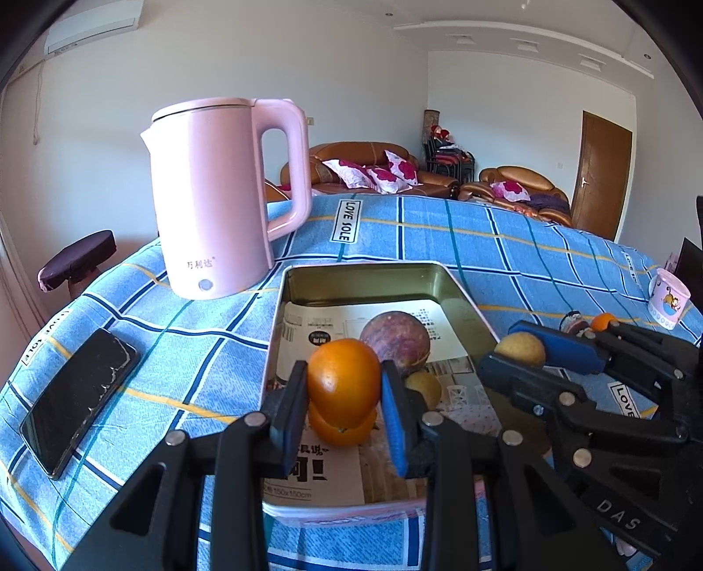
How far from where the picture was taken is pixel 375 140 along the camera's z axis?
299.0cm

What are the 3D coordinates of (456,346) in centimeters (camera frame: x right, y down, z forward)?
(9.5, 3.9, 21.1)

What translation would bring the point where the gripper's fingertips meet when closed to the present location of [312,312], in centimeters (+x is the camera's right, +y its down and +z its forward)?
(-2.9, -2.4, 12.0)

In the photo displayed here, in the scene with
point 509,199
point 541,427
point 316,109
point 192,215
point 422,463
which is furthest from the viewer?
point 509,199

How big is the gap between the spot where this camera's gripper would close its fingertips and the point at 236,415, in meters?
0.084

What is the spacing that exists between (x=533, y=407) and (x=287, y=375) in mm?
152

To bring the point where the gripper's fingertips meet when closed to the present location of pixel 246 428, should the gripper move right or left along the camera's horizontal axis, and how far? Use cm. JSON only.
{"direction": "left", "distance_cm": 3.0}

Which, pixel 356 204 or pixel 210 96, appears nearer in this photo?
pixel 356 204

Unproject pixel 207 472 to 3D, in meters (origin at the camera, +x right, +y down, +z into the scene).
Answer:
(-0.042, 0.053, 0.063)

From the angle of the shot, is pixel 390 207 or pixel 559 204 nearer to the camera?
pixel 390 207

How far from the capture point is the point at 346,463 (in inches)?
5.29

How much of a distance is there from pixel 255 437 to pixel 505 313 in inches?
10.64

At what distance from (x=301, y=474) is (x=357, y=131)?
335.5 centimetres

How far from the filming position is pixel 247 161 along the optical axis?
239mm

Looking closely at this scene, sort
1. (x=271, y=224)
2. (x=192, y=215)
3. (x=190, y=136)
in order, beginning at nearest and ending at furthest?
(x=190, y=136)
(x=192, y=215)
(x=271, y=224)

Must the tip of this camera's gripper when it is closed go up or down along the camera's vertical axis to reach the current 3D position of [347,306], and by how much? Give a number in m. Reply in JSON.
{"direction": "up", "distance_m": 0.029}

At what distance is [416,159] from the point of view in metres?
3.619

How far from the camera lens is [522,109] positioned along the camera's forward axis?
98.91 inches

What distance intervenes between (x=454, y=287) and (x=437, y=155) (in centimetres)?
393.2

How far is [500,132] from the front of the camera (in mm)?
2932

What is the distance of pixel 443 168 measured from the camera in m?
3.330

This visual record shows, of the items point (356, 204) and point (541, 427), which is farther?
point (356, 204)

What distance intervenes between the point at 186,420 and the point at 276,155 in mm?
2543

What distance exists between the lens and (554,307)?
25.8 centimetres

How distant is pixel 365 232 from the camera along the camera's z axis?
362 millimetres

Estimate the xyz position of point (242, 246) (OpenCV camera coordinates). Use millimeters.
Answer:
(-109, -58, 271)

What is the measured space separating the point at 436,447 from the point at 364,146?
310.6 centimetres
